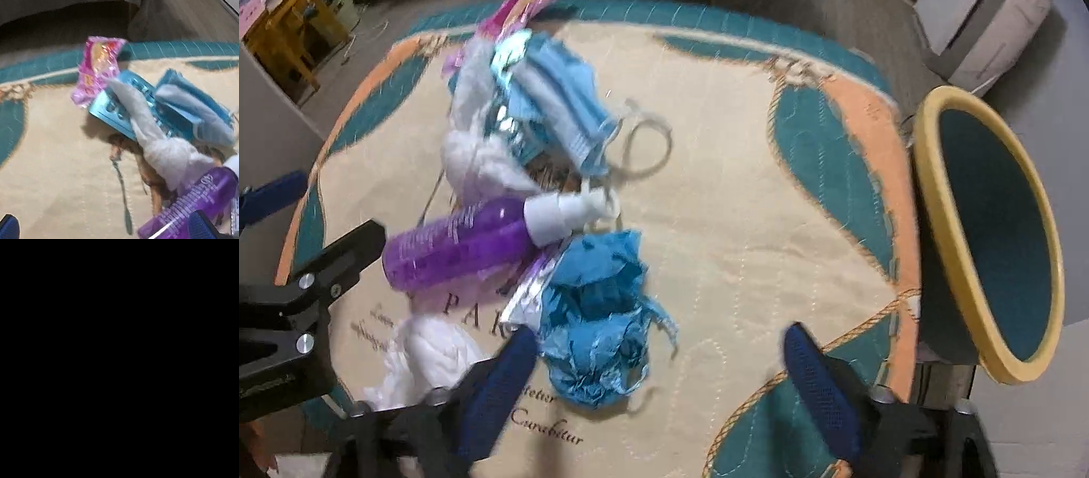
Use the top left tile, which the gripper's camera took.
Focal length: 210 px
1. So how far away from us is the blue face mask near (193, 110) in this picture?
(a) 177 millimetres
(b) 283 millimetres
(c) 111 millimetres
(a)
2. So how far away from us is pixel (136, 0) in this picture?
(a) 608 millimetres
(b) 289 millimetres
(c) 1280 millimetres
(a)
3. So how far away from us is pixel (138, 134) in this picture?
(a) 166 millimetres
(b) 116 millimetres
(a)
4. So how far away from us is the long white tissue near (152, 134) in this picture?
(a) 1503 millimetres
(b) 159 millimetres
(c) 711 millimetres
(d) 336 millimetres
(b)
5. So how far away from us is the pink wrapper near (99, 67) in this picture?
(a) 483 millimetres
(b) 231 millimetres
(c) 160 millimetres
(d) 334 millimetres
(b)
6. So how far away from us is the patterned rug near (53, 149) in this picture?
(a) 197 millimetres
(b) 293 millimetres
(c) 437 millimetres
(a)
